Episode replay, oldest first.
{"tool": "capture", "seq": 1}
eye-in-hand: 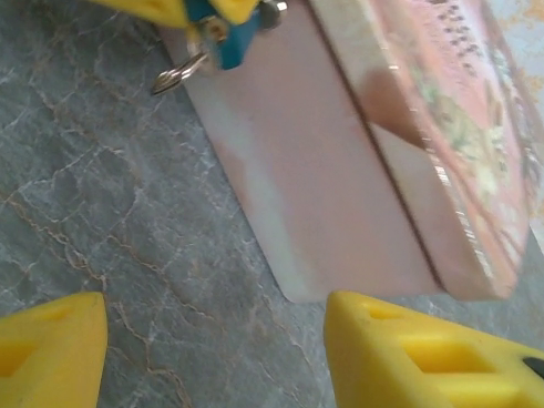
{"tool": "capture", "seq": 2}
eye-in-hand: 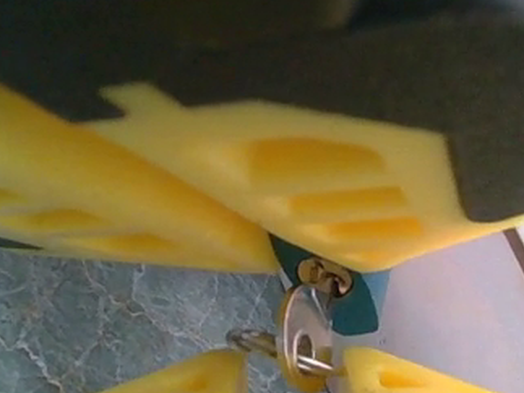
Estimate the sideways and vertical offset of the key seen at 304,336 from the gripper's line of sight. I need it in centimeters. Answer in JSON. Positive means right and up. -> {"right_cm": 0.1, "up_cm": 1.1}
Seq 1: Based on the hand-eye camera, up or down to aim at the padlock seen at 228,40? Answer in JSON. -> {"estimate": "up"}
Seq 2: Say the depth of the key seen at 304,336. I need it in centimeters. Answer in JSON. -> {"estimate_cm": 8.6}
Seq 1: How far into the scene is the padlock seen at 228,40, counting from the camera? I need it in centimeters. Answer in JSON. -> {"estimate_cm": 11.2}
